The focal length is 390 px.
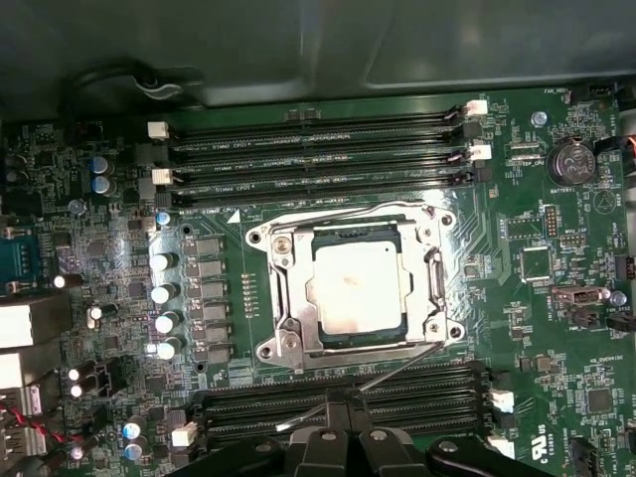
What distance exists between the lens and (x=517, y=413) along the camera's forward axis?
0.654 ft

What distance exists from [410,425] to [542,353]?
3.07 inches

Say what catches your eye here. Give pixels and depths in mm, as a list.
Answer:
- closed cpu cover (298,299): 185 mm
- locking lever (397,371): 193 mm
- motherboard (538,347): 199 mm

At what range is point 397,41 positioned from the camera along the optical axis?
0.144 m

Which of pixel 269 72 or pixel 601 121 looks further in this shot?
pixel 601 121

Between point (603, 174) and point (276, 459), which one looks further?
point (603, 174)

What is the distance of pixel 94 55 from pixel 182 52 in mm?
29

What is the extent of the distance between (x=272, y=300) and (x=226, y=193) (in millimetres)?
56

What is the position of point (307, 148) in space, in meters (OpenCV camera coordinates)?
(-0.005, -0.045, 0.188)

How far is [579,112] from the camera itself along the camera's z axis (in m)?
0.199

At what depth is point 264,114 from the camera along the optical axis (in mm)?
188

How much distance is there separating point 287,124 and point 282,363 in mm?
114

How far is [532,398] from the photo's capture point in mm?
200

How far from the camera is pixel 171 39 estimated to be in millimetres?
131

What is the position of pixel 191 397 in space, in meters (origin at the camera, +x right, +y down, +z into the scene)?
(-0.061, 0.074, 0.189)

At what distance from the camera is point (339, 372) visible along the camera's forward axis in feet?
0.630

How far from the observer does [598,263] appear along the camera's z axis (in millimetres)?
201
